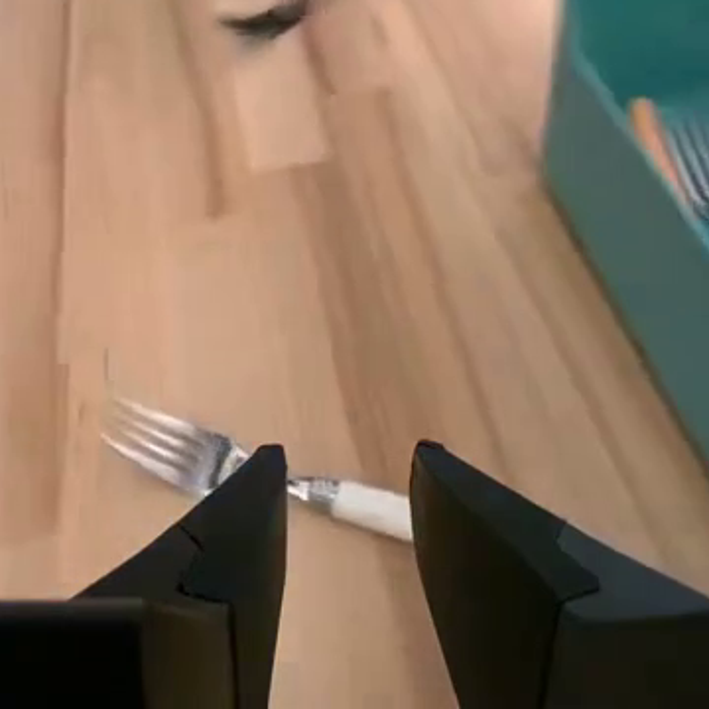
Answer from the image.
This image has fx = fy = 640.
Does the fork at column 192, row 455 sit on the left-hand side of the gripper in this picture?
yes
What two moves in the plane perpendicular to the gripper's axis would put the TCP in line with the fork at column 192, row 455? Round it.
left by 5 centimeters and down by 6 centimeters
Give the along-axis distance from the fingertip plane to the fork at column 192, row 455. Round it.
approximately 11 centimeters
